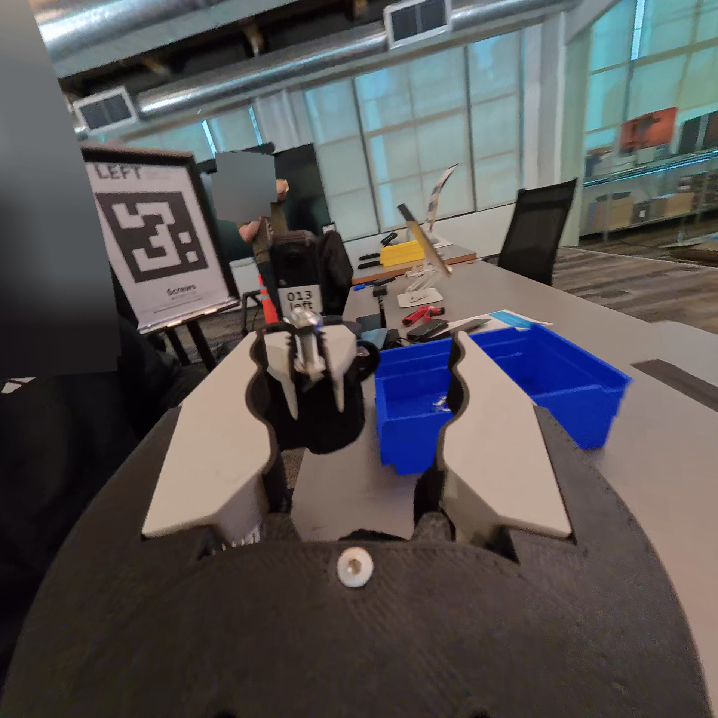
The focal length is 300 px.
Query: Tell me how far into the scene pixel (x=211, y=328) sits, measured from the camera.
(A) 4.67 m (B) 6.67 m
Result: A
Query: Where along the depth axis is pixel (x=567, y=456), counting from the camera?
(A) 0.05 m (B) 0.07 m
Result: B
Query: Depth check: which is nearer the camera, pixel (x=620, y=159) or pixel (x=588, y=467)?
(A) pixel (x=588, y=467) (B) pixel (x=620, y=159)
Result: A
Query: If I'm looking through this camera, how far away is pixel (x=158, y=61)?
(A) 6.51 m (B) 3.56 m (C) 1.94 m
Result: B
